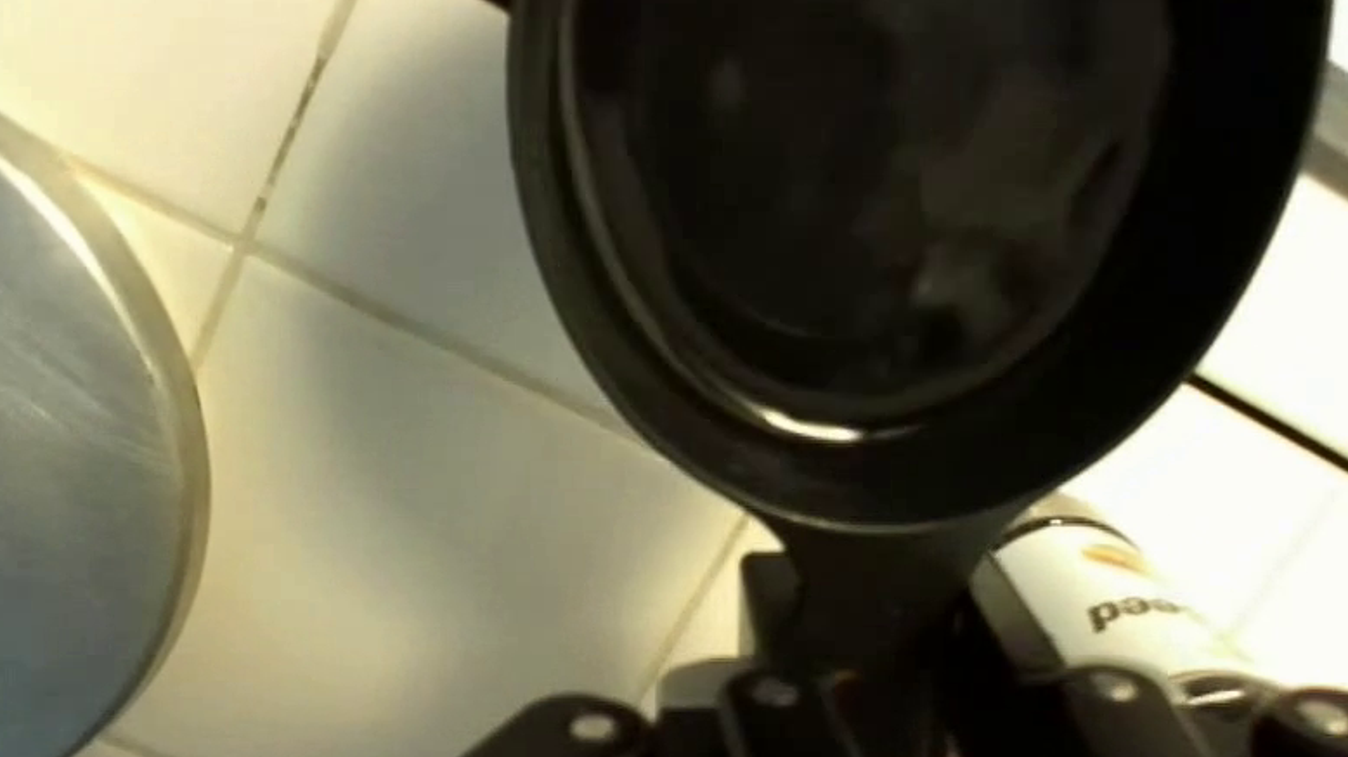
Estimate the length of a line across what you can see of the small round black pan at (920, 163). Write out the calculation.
Physical span: about 8.7 cm
Edge pixels: (517, 192), (1289, 192)
Span in pixels = 1289 - 517 = 772 px
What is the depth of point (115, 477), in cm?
22.7
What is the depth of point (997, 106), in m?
0.16
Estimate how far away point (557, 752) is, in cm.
11.5
